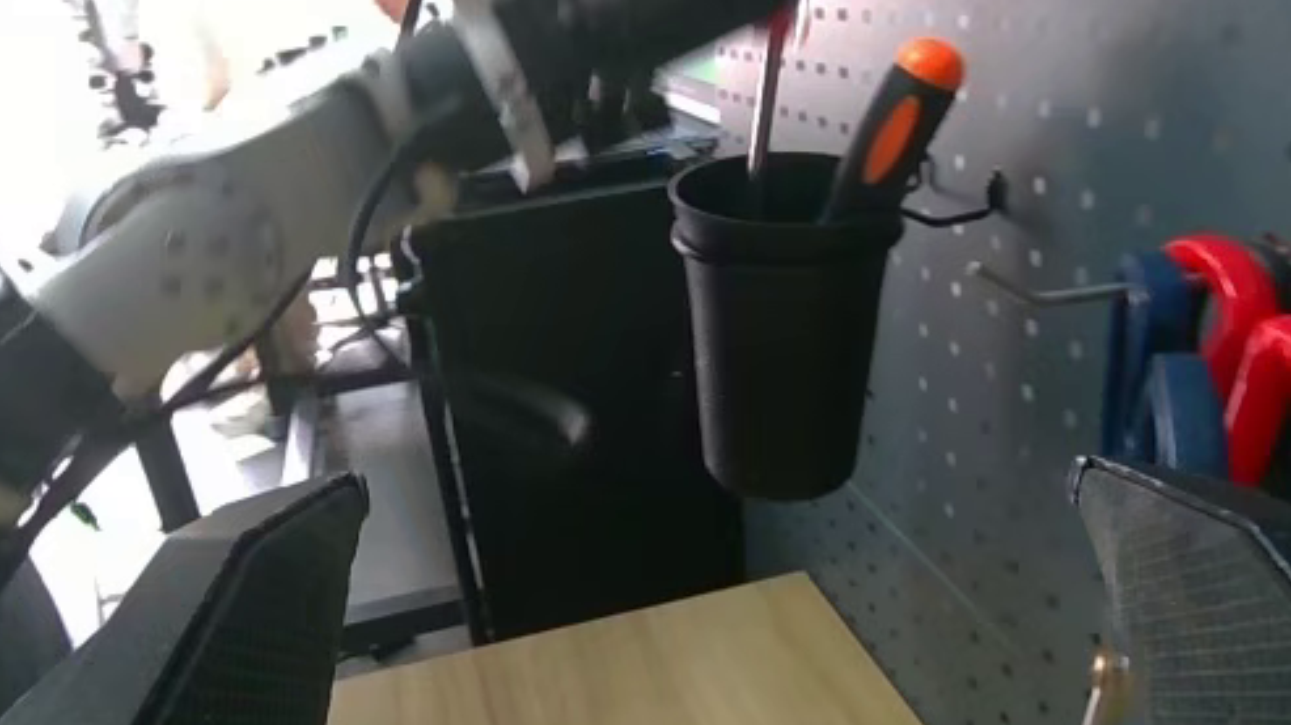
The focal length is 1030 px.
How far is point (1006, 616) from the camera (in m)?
0.404
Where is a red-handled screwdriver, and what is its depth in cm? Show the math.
Position in the image: (907, 113)
Edges: (859, 214), (939, 40)
Span in pixels = sqrt((939 - 859)**2 + (214 - 40)**2) = 192 px
Actual span ~ 5.8 cm
Depth = focal length * actual span / span in pixels = 1030 * 5.8 / 192 = 31.1 cm
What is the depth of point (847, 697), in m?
0.491
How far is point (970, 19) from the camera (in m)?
0.357
